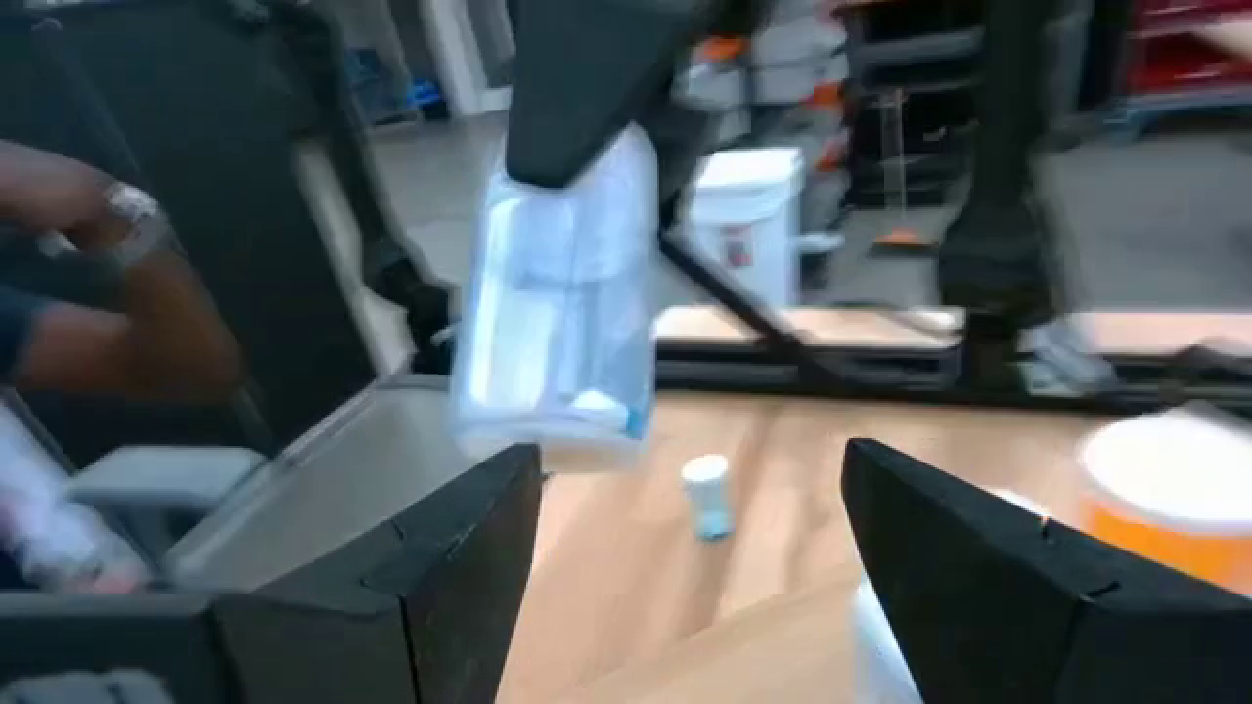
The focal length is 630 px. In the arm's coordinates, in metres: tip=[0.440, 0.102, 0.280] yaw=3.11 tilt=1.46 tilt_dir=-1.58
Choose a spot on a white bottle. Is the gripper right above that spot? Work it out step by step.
White bottle: pixel (554, 364)
Going straight down, the gripper lands at: (689, 462)
Gap right in the picture: about -0.017 m
Gap up in the picture: about -0.008 m (measured parallel to the ground, though from here the point appears above the landing spot)
Picture right, in the arm's axes = (cos(yaw), sin(yaw)) = (cos(3.11), sin(3.11)) = (-1.000, 0.032)
Picture up, in the arm's axes = (-sin(yaw), cos(yaw)) = (-0.032, -1.000)
Move = gap right * picture right + gap up * picture up = -0.017 * (-1.000, 0.032) + (-0.008) * (-0.032, -1.000) = (0.017, 0.007) m
New position = tip + move = (0.440, 0.102) + (0.017, 0.007) = (0.457, 0.109) m
Length of the move = sqrt(0.017^2 + 0.007^2) = 0.018 m
Lined up (within 0.02 m)? 0.018 < 0.02, so yes
